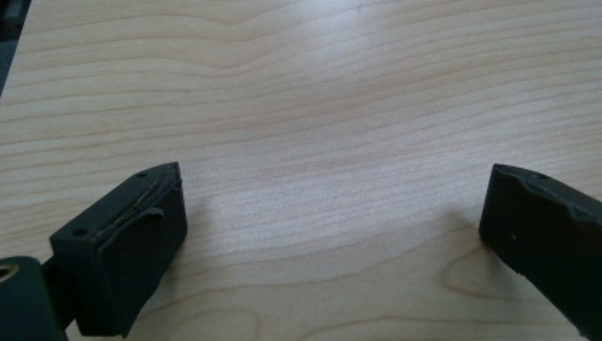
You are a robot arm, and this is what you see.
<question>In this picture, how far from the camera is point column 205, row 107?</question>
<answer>11.6 cm.</answer>
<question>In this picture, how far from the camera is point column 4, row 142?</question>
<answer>11.1 cm.</answer>
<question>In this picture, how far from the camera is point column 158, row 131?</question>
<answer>11.2 cm.</answer>
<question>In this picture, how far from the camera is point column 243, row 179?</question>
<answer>10.4 cm.</answer>
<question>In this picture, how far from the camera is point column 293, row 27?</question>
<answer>13.3 cm.</answer>
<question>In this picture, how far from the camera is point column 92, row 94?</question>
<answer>12.0 cm.</answer>
